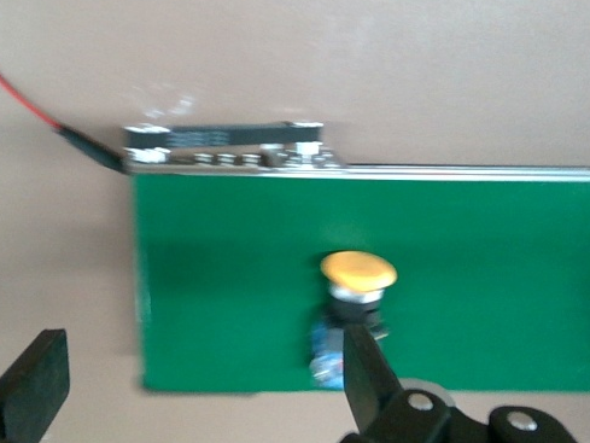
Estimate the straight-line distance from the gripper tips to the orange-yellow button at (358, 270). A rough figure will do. 14 centimetres.
